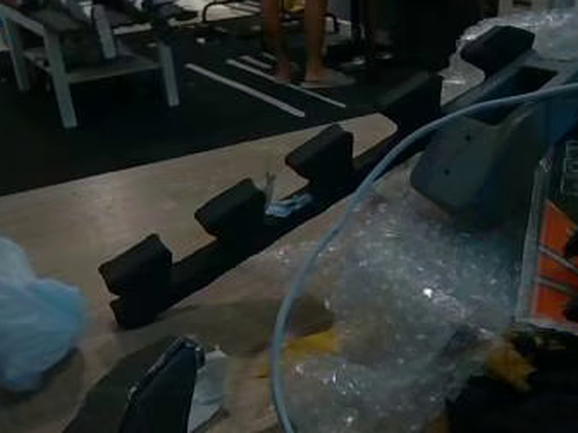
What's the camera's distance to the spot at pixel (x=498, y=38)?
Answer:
It's roughly 352 millimeters from the lens.
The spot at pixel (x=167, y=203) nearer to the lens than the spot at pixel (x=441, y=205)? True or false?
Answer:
False
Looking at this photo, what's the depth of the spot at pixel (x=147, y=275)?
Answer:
Around 345 millimeters.
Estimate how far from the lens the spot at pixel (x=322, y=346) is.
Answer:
Looks like 291 millimeters.
